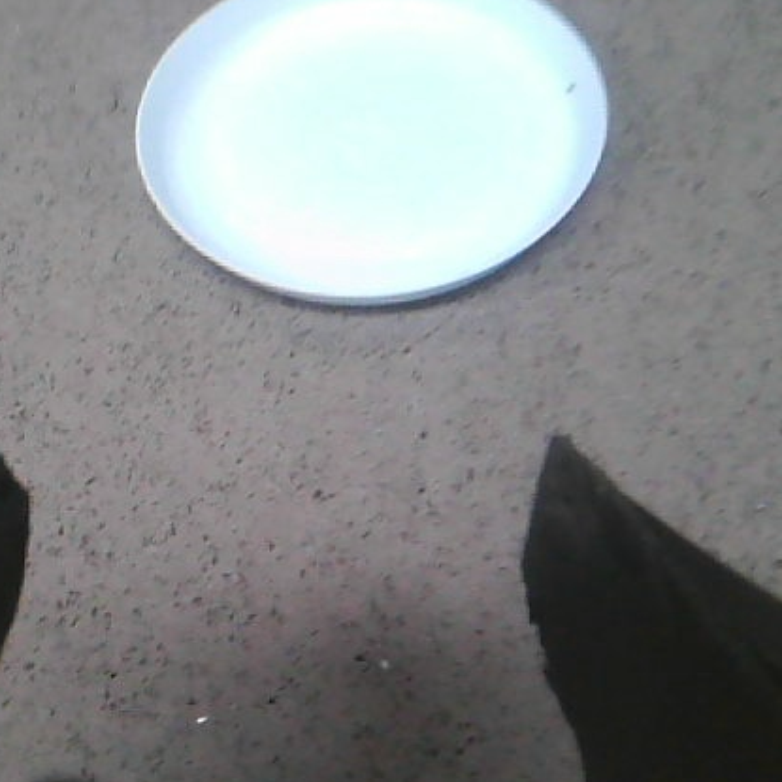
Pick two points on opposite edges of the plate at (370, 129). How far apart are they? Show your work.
True span ~ 18.1 cm
Opposite edges: (136, 130), (605, 130)
Apparent span = 605 - 136 = 469 px
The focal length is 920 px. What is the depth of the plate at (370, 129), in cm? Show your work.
Depth = focal length * true span / apparent span = 920 * 18.1 / 469 = 35.5 cm
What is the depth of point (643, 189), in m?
0.348
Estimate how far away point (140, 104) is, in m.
0.378
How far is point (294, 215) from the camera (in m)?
0.361
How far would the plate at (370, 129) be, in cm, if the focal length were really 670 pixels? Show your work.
Depth = focal length * true span / apparent span = 670 * 18.1 / 469 = 25.9 cm
